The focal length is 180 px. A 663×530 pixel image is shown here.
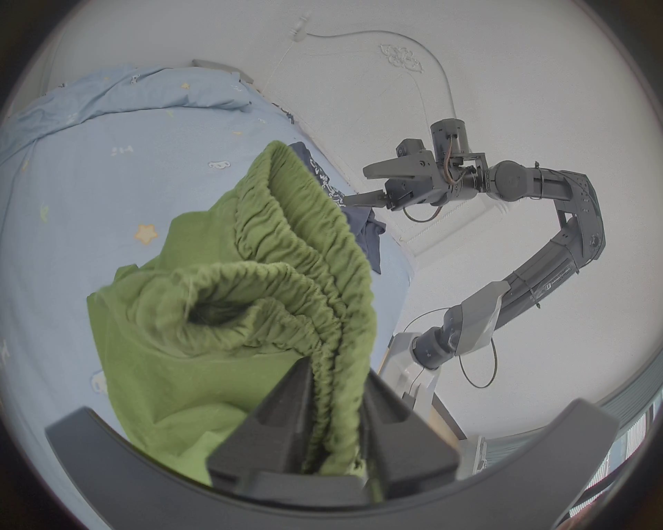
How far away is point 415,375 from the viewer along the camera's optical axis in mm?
328

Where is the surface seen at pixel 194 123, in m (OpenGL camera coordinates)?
(-0.385, 0.400, -0.341)

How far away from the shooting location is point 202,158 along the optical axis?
0.311 meters

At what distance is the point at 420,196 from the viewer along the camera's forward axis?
206 mm

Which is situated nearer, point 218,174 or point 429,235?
point 218,174

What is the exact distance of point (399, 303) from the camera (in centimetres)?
50.5

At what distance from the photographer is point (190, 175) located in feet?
0.902

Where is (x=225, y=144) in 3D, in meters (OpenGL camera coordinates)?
(-0.282, 0.323, -0.379)

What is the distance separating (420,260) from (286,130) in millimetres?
801

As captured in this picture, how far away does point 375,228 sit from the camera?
1.957ft

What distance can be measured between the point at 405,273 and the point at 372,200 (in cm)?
43.5

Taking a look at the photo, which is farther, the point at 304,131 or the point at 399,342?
the point at 304,131

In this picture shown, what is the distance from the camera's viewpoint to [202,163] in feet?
1.012

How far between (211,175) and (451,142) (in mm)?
436

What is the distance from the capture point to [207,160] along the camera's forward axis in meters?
0.318

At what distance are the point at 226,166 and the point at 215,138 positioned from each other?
0.424ft

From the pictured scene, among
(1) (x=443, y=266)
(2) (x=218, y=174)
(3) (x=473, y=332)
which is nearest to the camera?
(3) (x=473, y=332)

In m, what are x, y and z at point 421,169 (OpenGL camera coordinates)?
(0.100, 0.107, -0.172)

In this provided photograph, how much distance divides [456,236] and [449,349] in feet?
1.574

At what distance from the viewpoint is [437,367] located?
1.115 feet

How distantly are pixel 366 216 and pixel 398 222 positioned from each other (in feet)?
0.718

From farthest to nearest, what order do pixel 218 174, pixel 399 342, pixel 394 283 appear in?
1. pixel 394 283
2. pixel 399 342
3. pixel 218 174

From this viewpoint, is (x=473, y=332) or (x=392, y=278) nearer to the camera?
(x=473, y=332)
